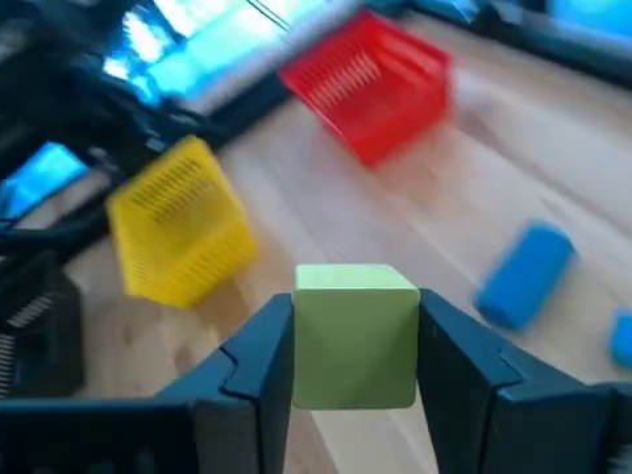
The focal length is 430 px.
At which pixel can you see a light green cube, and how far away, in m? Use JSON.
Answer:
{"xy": [354, 335], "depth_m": 0.096}

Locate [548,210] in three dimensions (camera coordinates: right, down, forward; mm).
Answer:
(160, -19, 294)

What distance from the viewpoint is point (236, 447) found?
0.056 metres

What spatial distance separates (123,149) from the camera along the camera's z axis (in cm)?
46.2

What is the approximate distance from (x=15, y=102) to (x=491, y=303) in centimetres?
33.1

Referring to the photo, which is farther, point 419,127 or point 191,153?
point 191,153

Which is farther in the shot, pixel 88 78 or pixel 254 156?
pixel 254 156

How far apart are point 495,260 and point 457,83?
203 millimetres

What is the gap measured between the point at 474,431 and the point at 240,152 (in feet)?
1.523

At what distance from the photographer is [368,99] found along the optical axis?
0.451 m

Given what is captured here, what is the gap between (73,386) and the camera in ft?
1.212

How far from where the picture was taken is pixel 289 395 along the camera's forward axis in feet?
0.316

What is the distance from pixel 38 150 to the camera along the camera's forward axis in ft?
2.402

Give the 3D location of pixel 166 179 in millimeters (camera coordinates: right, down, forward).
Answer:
(-158, -60, 448)

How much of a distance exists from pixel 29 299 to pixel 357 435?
0.392 m

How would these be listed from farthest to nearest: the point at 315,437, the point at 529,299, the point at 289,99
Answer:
the point at 289,99
the point at 315,437
the point at 529,299

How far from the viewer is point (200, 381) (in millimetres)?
63

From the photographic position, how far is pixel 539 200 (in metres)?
0.302
